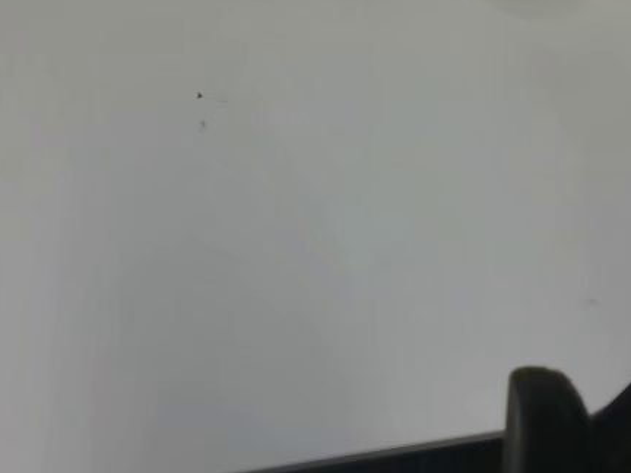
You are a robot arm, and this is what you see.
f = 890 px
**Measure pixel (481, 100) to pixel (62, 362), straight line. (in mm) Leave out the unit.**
293

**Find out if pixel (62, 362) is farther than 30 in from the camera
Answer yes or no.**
no

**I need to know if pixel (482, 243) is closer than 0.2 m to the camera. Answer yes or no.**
no

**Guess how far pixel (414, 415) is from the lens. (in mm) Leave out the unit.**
474

